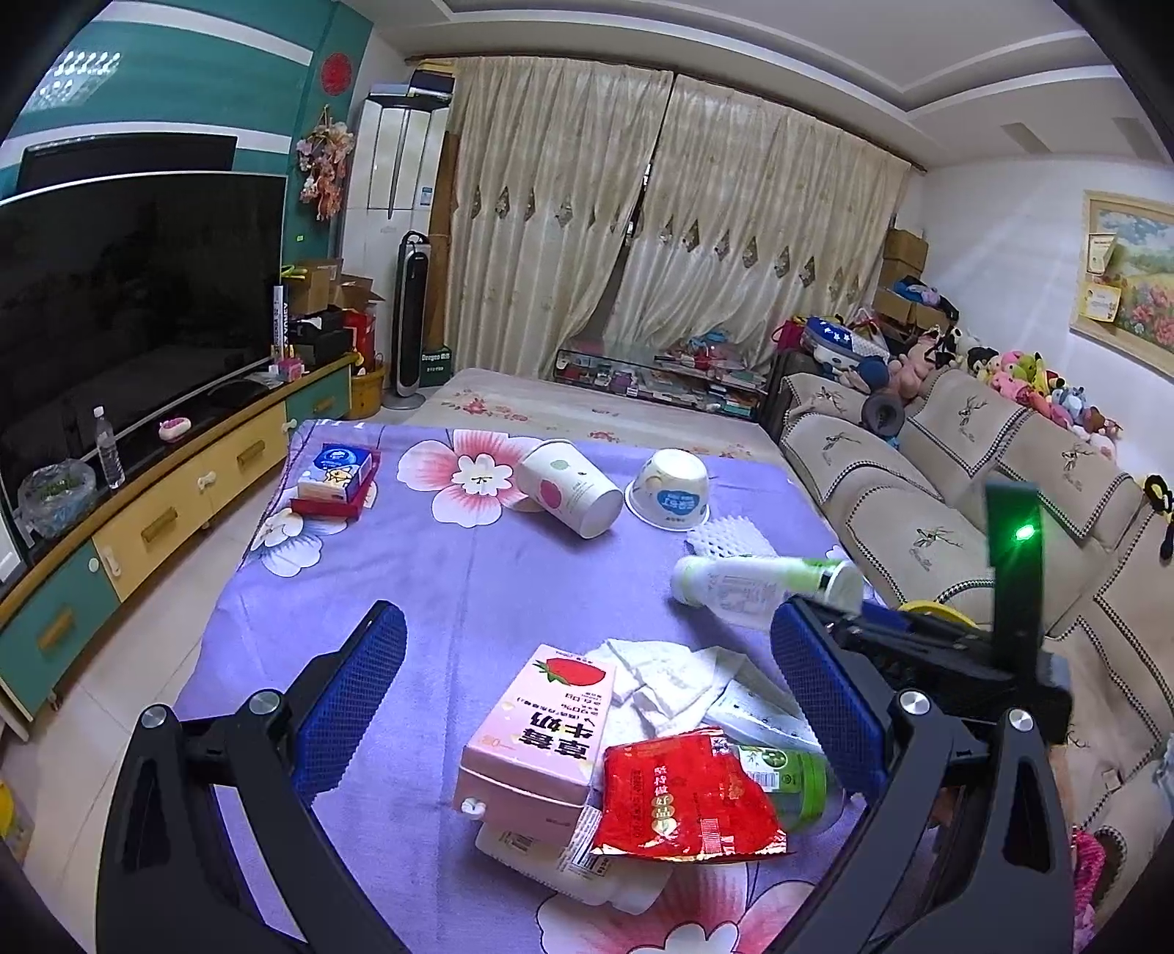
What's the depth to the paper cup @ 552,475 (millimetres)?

Roughly 397 millimetres.

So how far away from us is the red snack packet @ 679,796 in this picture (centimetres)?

Roughly 16.4 centimetres.

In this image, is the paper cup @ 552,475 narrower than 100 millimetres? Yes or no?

Yes.

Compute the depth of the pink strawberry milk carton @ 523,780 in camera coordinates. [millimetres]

Roughly 135 millimetres.

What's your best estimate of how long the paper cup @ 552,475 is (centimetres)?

Roughly 9.7 centimetres.

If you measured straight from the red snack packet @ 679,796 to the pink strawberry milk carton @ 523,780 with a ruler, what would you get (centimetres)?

Roughly 7.9 centimetres.

